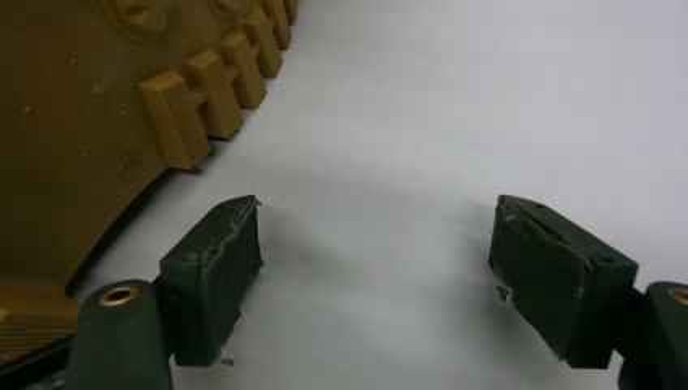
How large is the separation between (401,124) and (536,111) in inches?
2.14

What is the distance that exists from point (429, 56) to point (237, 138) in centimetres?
9.1

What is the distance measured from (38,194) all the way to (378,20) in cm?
15.2

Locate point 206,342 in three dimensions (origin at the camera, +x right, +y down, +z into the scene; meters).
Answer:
(-0.025, 0.027, 0.065)

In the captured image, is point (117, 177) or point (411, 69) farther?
point (411, 69)

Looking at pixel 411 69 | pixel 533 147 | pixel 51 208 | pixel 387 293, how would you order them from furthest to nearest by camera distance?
pixel 411 69
pixel 533 147
pixel 387 293
pixel 51 208

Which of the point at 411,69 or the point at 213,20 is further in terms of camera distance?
the point at 411,69

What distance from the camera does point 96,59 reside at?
0.256 ft

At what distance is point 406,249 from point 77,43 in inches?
3.90

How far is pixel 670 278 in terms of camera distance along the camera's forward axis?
0.106m

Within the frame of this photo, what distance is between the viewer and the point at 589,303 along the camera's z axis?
63mm

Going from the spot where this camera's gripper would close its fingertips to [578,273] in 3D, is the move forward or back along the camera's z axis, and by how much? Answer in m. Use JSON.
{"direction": "back", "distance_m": 0.049}

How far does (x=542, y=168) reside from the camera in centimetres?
12.7

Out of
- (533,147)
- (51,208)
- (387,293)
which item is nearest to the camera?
(51,208)

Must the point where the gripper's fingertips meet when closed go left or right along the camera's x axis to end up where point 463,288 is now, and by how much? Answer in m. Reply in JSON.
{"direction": "right", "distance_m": 0.028}

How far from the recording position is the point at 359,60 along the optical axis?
0.515 ft

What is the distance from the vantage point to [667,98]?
0.141 m

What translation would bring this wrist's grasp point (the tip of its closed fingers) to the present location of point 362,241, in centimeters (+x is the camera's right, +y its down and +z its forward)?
(-0.2, 0.7, 0.3)

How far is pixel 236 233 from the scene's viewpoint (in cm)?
7.7

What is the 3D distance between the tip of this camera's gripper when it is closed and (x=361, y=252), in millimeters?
11

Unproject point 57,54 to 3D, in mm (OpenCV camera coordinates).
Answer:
(-57, -28, 70)

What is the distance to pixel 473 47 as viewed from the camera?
15.9cm

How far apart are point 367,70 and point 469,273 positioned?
0.095m

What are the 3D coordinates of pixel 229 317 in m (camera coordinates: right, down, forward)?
(-0.024, 0.026, 0.074)

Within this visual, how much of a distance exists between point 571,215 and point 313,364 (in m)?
0.096

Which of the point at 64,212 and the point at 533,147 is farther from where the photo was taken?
the point at 533,147

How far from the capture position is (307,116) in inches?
5.59
